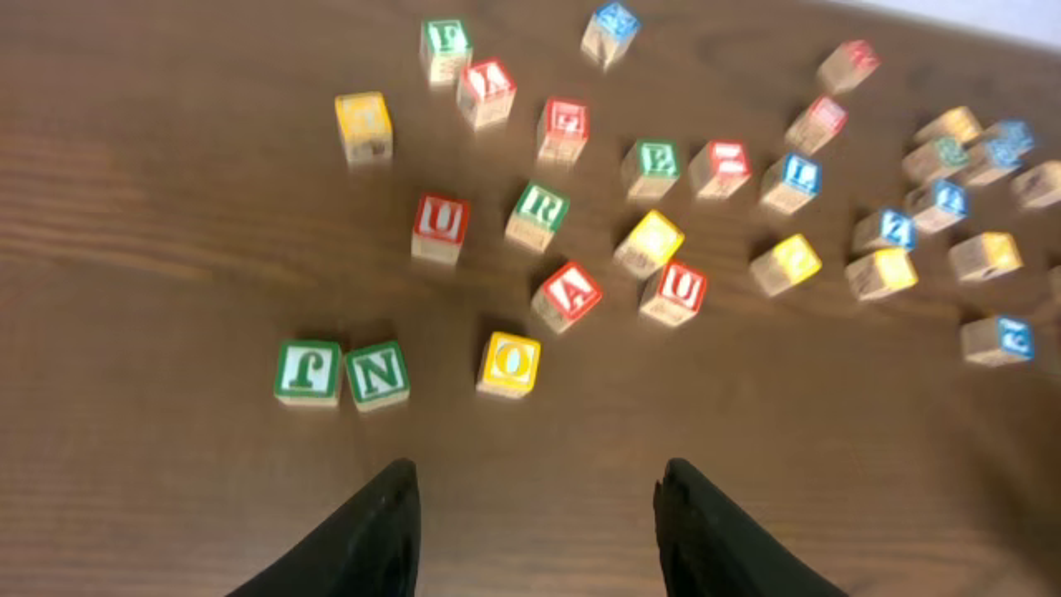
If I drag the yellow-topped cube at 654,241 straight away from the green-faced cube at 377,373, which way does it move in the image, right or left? right
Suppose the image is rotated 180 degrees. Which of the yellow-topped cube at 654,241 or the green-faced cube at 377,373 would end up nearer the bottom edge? the yellow-topped cube
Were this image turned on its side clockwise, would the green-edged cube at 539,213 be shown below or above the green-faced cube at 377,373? below
